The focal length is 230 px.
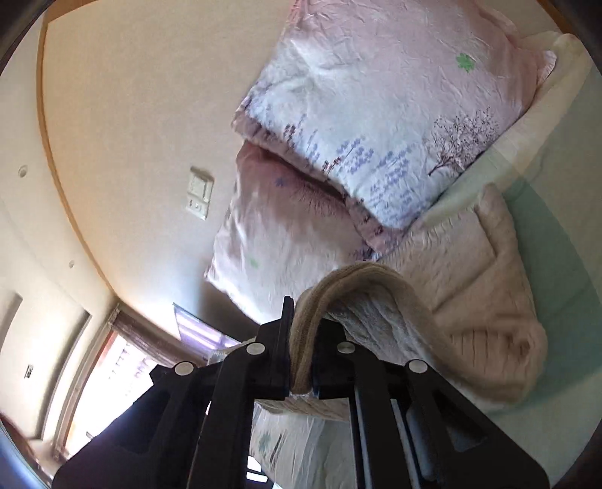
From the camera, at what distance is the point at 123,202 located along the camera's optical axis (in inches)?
33.76

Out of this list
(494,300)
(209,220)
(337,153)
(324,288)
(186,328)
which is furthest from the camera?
(186,328)

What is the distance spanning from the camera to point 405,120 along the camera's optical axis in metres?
0.246

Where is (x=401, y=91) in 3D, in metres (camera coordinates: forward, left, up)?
(0.219, -0.123, 0.188)

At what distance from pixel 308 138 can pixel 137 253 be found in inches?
53.12

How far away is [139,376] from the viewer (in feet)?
8.945

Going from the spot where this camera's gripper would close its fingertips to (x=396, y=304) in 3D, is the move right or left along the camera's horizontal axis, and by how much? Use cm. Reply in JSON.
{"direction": "right", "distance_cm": 4.9}

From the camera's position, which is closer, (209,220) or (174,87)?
(174,87)

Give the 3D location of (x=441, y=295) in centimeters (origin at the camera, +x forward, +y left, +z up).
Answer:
(23.1, -16.4, -5.8)

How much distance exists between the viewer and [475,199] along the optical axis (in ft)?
0.756

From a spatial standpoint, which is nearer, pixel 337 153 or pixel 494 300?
pixel 494 300

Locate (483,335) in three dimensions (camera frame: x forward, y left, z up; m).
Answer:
(0.148, -0.163, -0.081)

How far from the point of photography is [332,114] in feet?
0.978

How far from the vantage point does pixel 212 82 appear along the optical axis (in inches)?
15.83

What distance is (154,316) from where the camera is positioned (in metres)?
2.359

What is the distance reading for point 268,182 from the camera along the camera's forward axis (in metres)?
0.440

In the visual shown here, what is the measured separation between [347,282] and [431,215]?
11.46 inches

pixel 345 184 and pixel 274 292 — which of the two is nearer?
pixel 345 184

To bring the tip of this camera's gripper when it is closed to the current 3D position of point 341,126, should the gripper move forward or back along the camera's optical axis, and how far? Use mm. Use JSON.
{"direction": "forward", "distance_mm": 173}

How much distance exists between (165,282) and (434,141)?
155.9 cm

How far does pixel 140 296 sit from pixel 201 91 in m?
2.269

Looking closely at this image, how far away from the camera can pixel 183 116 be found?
483mm

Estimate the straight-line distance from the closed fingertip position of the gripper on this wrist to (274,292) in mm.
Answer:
461

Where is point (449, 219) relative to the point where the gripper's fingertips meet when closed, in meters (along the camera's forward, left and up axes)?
(0.146, -0.206, 0.072)

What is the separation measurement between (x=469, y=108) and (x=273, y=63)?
0.301 m

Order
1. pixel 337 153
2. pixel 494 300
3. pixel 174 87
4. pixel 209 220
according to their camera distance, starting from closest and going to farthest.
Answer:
pixel 494 300, pixel 337 153, pixel 174 87, pixel 209 220

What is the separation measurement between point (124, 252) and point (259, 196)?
1439 mm
